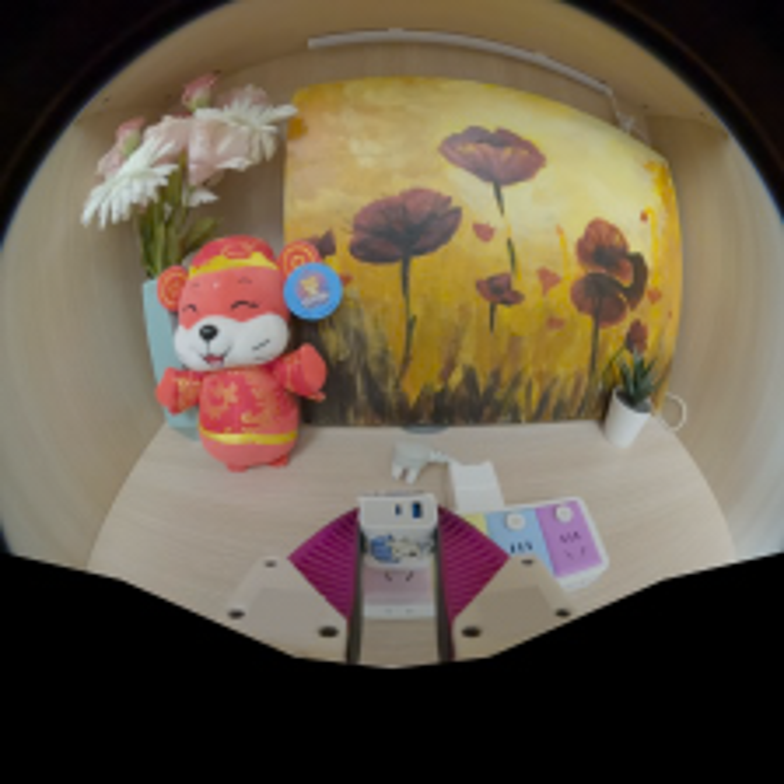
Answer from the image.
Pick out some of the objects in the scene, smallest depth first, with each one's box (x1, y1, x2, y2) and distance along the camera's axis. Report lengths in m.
colorful power strip: [462, 497, 609, 592], 0.179 m
red plush toy: [158, 234, 326, 472], 0.217 m
white power adapter: [392, 441, 504, 514], 0.228 m
light blue vase: [144, 280, 200, 441], 0.235 m
white plug: [392, 441, 452, 483], 0.257 m
poppy flower painting: [284, 77, 682, 427], 0.258 m
small potted plant: [606, 346, 658, 448], 0.265 m

